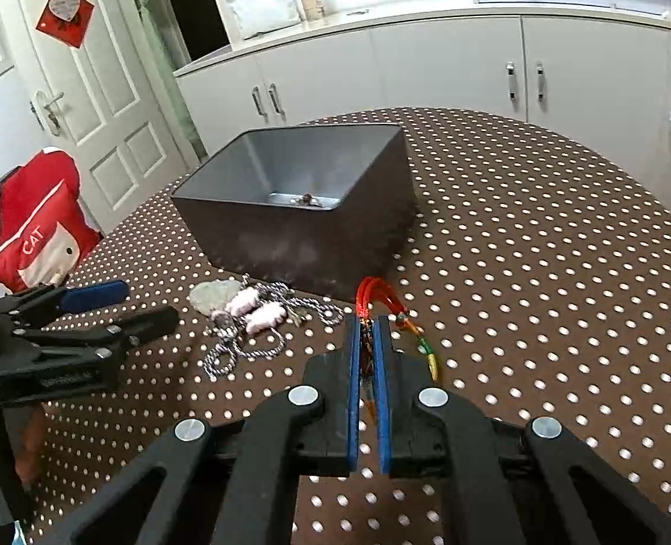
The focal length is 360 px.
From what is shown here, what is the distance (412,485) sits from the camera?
128 mm

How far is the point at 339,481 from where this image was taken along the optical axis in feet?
0.454

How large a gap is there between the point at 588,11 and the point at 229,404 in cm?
89.3

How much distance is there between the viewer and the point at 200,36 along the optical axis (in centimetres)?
183.2

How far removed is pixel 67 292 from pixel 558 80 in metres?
0.922

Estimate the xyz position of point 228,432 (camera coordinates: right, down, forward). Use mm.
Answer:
(-25, 37, 76)

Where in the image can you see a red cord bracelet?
[366, 288]

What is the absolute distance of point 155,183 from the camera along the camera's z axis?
6.390ft

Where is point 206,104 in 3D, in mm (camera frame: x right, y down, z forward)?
(-462, -572, 1124)

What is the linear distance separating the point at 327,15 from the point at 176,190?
1.254m

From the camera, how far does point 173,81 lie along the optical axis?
1.934m

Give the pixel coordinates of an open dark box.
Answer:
[299,206]

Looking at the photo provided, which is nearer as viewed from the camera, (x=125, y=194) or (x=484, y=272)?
(x=484, y=272)

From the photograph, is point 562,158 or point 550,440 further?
point 562,158

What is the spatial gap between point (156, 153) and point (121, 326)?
2138mm

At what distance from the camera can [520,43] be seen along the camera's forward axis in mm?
610

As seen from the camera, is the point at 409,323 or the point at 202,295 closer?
the point at 409,323

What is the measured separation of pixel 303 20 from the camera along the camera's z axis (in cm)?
114.8

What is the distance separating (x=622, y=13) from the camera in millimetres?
440
